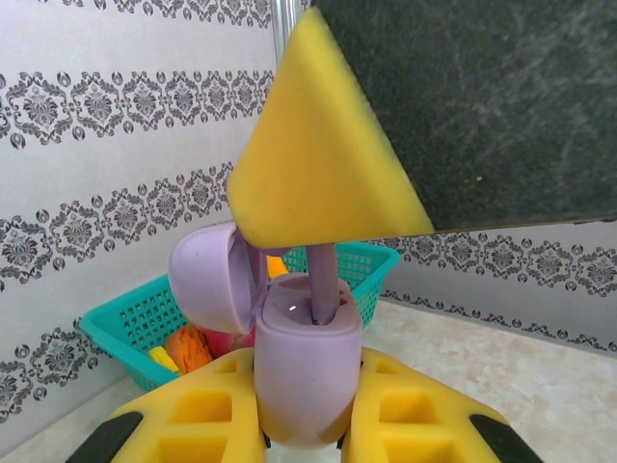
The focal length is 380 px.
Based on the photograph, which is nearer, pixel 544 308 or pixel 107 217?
pixel 107 217

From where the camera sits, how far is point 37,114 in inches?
15.12

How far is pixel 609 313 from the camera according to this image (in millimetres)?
505

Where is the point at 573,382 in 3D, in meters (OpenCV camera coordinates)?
(0.302, 0.165, 0.418)

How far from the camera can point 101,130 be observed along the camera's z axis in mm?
438

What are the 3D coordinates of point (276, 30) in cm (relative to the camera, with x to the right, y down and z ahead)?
(-4.3, -34.2, 63.1)

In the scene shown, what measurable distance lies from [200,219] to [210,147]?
0.11m

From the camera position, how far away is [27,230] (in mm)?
390

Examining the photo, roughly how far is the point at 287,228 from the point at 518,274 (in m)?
0.59

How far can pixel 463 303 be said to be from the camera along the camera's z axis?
2.052 feet

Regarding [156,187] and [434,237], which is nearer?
[156,187]

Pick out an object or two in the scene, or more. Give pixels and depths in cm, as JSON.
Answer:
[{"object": "hinged lid", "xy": [206, 275], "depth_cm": 6.9}, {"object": "lilac rounded plastic charging case", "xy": [307, 371], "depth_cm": 6.4}, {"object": "pale lilac stemmed earbud", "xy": [324, 280], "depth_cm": 7.1}]

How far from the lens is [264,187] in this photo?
0.217 feet

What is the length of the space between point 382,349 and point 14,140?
480 millimetres

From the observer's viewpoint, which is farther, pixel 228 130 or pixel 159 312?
pixel 228 130

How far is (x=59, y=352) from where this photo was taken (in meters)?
0.43

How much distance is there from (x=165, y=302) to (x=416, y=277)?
0.41m

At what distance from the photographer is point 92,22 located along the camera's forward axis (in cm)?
41.3
